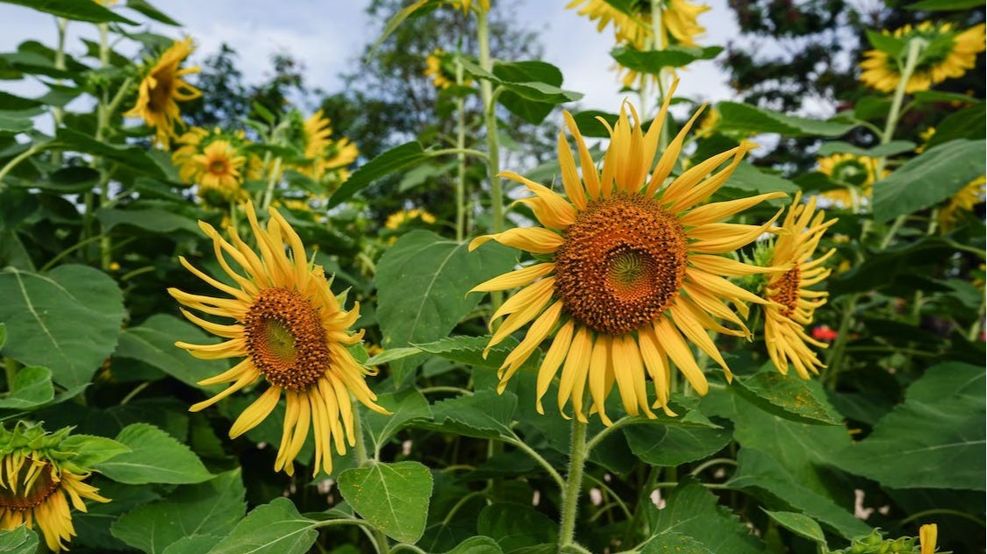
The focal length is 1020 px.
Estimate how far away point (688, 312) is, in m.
0.668
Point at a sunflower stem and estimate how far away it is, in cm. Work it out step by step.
Location: (573, 485)
Opposite edges: (565, 547), (577, 418)
Size in the image = sqrt((577 - 565)**2 + (547 - 418)**2) = 130 px
Real size ~ 8.9 cm
Depth = focal length * real size / size in the image = 1020 * 8.9 / 130 = 69.8 cm
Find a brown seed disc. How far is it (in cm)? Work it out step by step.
Location: (621, 263)
Opposite edges: (583, 324), (657, 202)
Size in the image = sqrt((657 - 583)**2 + (324 - 202)**2) = 143 px
Real size ~ 9.2 cm
Depth = focal length * real size / size in the image = 1020 * 9.2 / 143 = 65.6 cm
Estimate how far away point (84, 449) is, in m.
0.737
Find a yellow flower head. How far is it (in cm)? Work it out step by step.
Location: (626, 269)
Opposite edges: (561, 408), (697, 112)
Size in the image = sqrt((697 - 561)**2 + (408 - 112)**2) = 326 px
Real size ~ 21.0 cm
Depth = focal length * real size / size in the image = 1020 * 21.0 / 326 = 65.7 cm
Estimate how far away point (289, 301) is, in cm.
67.5
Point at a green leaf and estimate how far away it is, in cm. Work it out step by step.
Location: (429, 287)
Opposite edges: (382, 332), (498, 245)
Size in the image = sqrt((498 - 382)**2 + (332 - 245)**2) = 145 px
Real size ~ 11.4 cm
Depth = focal length * real size / size in the image = 1020 * 11.4 / 145 = 80.2 cm
